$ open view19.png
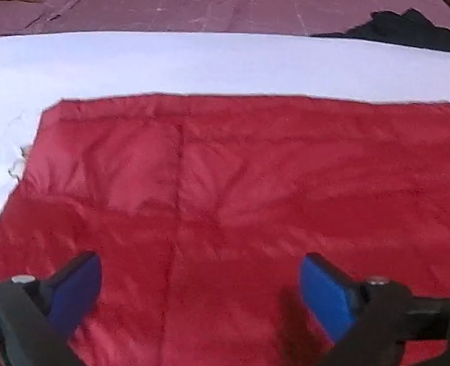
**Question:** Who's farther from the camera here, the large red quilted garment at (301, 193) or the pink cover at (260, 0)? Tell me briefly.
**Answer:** Farther: the pink cover

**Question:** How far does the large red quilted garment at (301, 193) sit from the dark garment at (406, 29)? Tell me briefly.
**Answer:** Around 897mm, point to point.

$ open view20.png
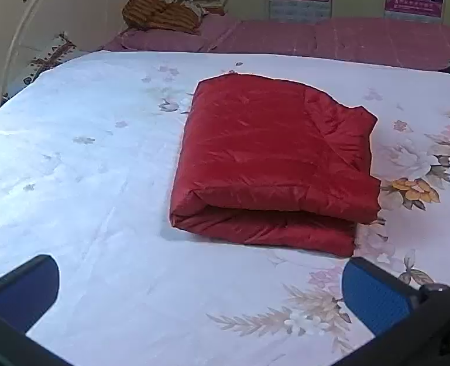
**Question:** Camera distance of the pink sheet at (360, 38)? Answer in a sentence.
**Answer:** That's 1847mm.

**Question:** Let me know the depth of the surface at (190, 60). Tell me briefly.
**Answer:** 907mm or so.

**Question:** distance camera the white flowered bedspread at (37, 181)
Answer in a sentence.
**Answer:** The depth is 553mm.

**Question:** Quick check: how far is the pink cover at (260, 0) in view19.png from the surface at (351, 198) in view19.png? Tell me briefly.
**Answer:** Somewhere around 1241mm.

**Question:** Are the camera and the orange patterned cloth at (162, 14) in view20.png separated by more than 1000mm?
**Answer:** yes

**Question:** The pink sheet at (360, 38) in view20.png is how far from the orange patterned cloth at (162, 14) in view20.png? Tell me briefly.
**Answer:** Roughly 924mm.

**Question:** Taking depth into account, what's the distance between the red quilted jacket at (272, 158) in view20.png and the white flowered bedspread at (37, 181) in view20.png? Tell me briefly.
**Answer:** 316mm

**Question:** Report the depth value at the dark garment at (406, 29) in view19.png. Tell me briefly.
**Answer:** Looks like 947mm.

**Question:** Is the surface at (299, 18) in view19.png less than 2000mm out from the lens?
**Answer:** yes

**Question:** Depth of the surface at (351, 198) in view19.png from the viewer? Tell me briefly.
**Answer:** 233mm or so.

